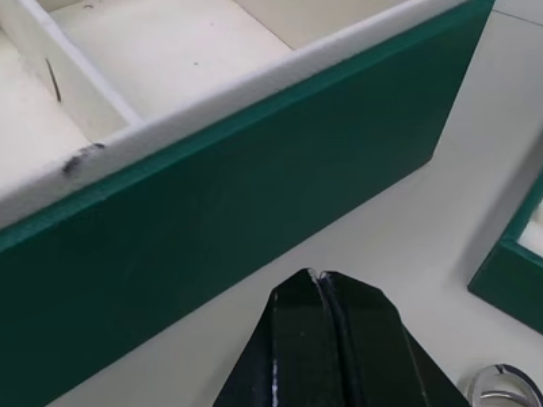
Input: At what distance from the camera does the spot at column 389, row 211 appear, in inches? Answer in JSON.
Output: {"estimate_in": 6.5}
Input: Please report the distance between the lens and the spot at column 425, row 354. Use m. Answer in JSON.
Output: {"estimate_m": 0.071}
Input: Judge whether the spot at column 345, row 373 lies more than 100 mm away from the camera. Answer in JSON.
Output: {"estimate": false}
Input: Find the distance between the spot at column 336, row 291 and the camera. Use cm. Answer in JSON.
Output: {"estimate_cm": 8.4}
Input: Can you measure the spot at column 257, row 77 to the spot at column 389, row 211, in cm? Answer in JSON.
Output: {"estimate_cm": 7.7}
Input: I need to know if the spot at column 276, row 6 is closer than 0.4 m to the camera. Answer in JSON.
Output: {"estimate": true}
